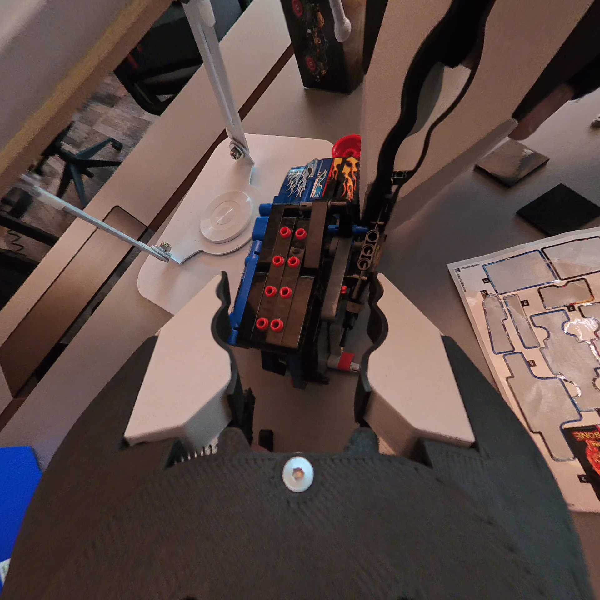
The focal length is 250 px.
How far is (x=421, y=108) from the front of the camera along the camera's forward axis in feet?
0.421

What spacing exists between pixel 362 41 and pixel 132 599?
36.8 cm

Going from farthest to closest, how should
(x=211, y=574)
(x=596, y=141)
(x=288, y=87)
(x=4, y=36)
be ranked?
(x=288, y=87)
(x=596, y=141)
(x=4, y=36)
(x=211, y=574)

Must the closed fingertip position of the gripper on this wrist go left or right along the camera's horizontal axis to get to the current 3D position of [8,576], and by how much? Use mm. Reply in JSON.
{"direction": "left", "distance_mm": 47}

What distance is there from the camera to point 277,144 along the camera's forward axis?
28.2 cm

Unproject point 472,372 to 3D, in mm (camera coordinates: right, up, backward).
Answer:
(51, -21, -75)

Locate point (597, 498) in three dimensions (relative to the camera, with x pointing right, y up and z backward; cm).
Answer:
(14.6, -9.7, -12.4)

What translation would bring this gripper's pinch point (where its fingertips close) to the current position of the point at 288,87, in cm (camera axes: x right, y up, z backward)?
(-1.5, 24.9, -16.2)

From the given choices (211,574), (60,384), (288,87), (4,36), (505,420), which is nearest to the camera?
(211,574)

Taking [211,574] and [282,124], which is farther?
[282,124]

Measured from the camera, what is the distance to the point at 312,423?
179 millimetres

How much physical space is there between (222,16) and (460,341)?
3.686ft

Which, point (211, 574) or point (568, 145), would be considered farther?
point (568, 145)

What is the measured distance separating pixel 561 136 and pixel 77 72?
0.986 ft

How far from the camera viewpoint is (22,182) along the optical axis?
0.123 metres

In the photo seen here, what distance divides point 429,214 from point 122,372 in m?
0.219

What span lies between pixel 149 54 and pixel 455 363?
1.262 meters

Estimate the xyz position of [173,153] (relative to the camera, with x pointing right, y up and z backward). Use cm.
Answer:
(-17.8, 20.6, -35.4)

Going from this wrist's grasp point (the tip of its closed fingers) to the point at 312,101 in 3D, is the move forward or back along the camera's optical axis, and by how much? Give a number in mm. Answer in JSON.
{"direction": "forward", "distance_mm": 139}

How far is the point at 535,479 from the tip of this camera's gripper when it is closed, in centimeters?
12.3

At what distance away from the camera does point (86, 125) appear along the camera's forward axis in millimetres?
2339

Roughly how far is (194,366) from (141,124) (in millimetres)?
2664

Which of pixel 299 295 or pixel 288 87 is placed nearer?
pixel 299 295

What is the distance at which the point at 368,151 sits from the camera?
0.119 metres

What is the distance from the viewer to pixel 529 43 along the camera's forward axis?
79 mm

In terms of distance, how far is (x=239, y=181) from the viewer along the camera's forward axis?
0.905 feet

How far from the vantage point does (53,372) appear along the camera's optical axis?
0.288 metres
